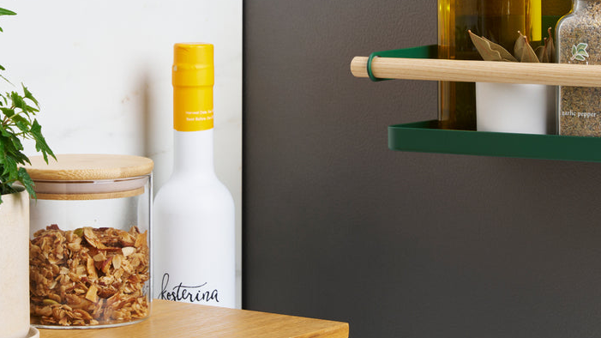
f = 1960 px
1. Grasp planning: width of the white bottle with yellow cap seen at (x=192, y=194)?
about 0.06 meters
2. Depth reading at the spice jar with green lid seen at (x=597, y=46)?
about 1.35 meters
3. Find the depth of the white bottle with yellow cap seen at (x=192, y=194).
about 1.48 meters
